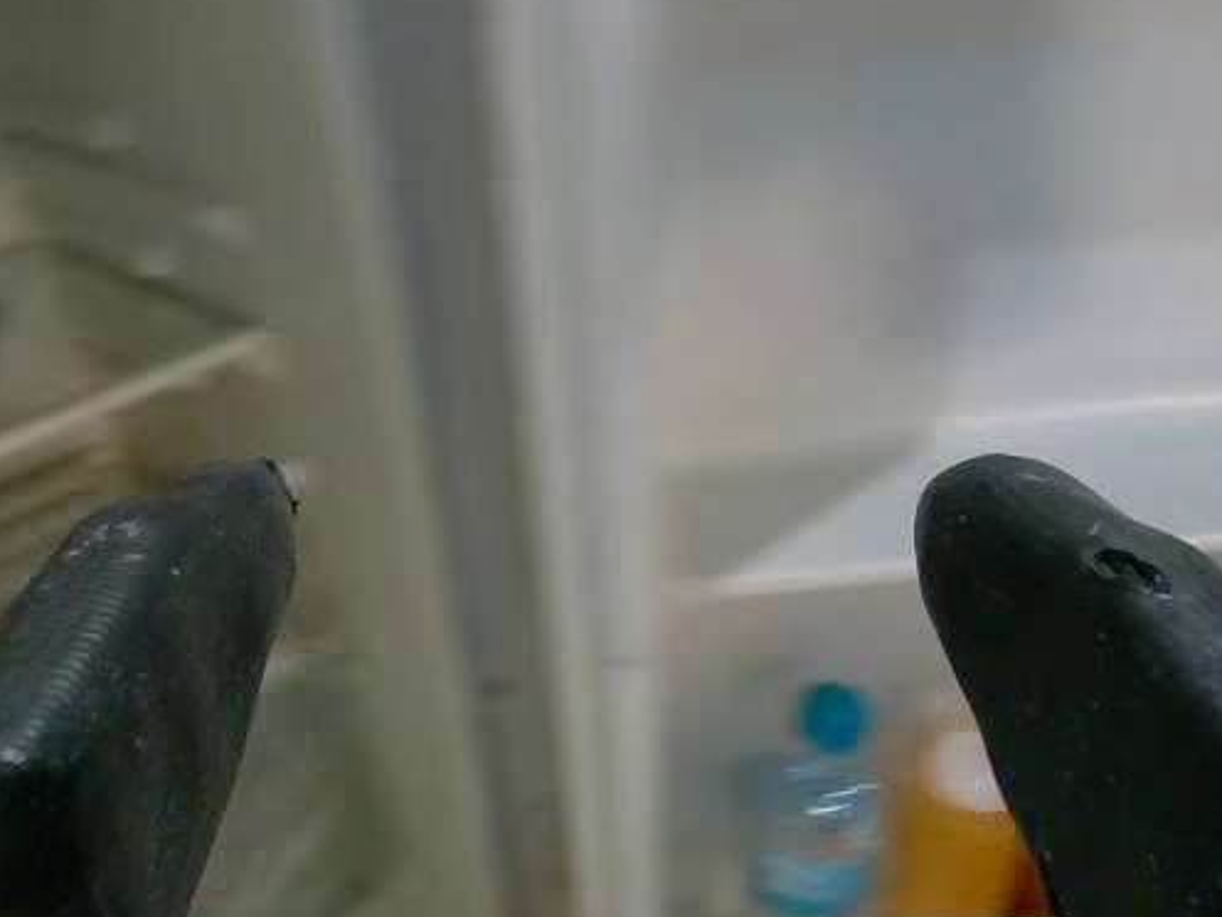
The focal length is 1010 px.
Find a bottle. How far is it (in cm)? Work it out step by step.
Pixel: (814, 799)
Opposite edges: (742, 806), (878, 806)
Span in the image = 878 − 742 = 136 px
Real span ≈ 6.0 cm
Depth = focal length × real span / span in the image = 1010 × 6.0 / 136 = 44.6 cm
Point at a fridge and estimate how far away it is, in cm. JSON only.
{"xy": [617, 220], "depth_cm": 24.3}
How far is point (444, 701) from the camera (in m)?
0.495
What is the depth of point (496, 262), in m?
0.327
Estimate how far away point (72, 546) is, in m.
0.073
